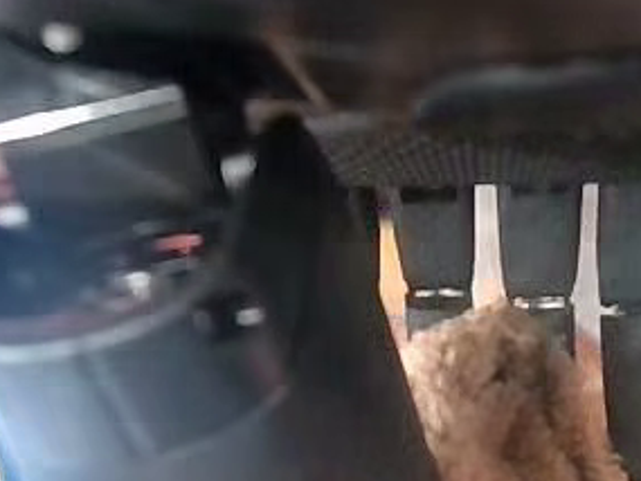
Say how far pixel (28, 203) is from pixel (316, 282).
(A) 0.023 metres
(B) 0.041 metres
(A)
Give me the range from the camera to pixel (316, 282).
(A) 0.041 metres
(B) 0.062 metres
(B)
what depth is pixel (28, 203) at
(A) 0.063 metres
(B) 0.115 metres
(C) 0.209 metres
(A)
